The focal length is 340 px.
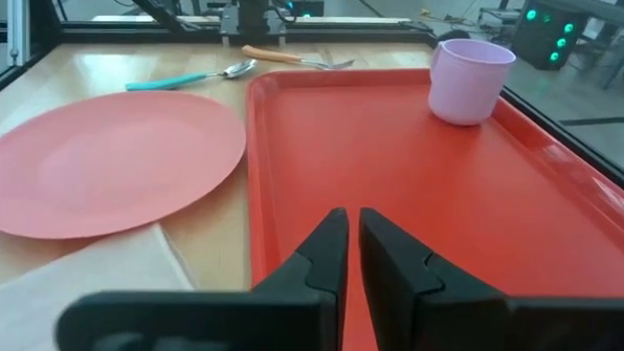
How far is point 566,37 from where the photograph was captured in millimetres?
2943

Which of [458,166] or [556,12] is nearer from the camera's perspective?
[458,166]

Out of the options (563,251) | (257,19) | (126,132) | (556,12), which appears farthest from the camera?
(556,12)

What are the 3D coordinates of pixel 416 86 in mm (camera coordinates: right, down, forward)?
(165, -141, 528)

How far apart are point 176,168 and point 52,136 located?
0.144 metres

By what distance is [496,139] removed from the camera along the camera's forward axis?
0.414m

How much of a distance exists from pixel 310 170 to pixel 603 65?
12.571 feet

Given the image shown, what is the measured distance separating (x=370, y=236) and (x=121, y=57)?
62.9 centimetres

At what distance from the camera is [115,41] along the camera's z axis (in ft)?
2.047

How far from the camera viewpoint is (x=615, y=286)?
0.254 m

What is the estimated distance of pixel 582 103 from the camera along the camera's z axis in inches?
101.41

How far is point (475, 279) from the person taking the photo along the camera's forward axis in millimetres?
63

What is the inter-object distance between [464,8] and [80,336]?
4.860m

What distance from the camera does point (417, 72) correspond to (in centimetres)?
53.2

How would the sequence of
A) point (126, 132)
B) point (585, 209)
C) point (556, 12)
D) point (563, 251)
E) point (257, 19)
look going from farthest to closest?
point (556, 12)
point (257, 19)
point (126, 132)
point (585, 209)
point (563, 251)

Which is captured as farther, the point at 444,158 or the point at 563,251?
the point at 444,158

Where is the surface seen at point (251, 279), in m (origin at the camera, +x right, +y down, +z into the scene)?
(-0.044, 0.076, 0.250)

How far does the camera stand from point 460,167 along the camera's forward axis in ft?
1.207

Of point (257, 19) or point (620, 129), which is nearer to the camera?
point (257, 19)

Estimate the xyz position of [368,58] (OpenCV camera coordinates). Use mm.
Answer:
(104, -217, 617)

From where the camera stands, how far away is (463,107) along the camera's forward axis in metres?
0.422

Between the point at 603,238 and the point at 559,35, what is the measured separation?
354.3cm

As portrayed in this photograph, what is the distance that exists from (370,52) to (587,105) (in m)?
2.808
